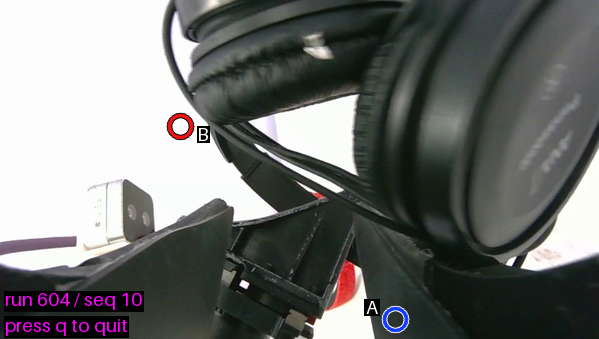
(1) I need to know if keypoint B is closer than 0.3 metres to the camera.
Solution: No
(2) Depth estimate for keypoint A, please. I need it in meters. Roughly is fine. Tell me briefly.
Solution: The depth is 0.09 metres.
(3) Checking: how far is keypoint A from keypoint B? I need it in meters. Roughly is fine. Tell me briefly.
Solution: Looks like 0.64 metres.
